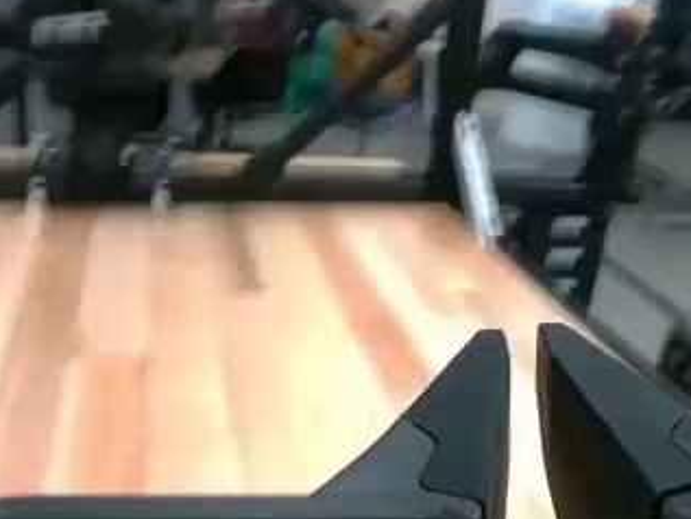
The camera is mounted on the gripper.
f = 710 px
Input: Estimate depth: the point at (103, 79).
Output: 68.9 centimeters.
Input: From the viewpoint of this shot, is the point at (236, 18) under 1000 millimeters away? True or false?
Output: True
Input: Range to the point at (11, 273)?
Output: I'd estimate 57.2 centimeters.
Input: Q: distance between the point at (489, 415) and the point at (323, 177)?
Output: About 74.4 centimeters.
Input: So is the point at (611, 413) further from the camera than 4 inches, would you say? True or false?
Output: False
